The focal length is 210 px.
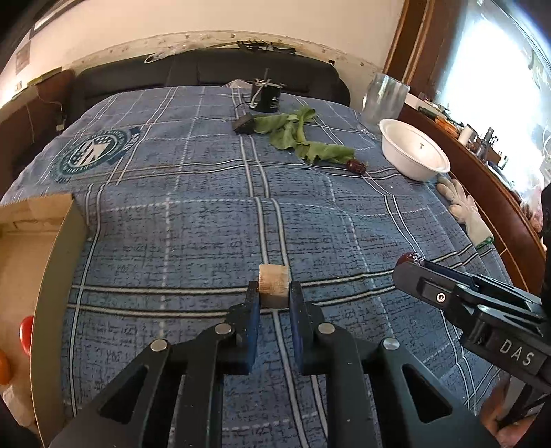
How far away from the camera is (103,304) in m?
0.10

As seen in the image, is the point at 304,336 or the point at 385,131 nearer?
the point at 304,336

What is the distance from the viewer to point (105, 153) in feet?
0.67

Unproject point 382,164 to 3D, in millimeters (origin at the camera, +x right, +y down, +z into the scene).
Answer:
(170, -106, 293)

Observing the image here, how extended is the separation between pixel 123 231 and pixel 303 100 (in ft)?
1.60

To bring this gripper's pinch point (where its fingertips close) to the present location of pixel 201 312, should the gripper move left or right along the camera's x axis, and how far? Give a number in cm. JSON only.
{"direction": "left", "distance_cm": 4.4}

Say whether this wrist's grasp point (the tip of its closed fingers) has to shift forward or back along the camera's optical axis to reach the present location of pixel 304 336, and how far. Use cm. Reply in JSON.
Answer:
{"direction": "back", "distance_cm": 5.5}

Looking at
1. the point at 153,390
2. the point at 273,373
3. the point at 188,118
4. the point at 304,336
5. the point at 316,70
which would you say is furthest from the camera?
the point at 316,70

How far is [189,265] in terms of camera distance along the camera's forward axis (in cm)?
13.6

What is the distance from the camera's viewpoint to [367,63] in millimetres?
1032

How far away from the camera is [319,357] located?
0.215 feet

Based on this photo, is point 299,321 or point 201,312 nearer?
point 299,321

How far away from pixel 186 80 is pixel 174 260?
1181 millimetres

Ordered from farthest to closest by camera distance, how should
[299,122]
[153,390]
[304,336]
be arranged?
[299,122] > [304,336] > [153,390]

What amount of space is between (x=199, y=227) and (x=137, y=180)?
0.10 m

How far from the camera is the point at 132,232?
5.52 inches

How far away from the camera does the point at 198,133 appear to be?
25.8 cm

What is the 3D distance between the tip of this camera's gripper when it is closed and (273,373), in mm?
54

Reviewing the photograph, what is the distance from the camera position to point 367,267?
164 mm

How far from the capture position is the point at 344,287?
0.15m

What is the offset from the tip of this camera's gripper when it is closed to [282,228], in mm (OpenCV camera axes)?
(6, -38, 37)

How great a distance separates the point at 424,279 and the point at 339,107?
1.694 ft

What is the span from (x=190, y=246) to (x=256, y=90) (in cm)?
32.7

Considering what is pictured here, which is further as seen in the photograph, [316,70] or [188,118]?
[316,70]

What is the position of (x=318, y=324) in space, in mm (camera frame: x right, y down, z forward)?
(18, 38, 80)

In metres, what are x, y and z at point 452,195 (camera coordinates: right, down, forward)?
(0.318, -0.065, 0.276)

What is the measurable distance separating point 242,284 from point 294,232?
60mm
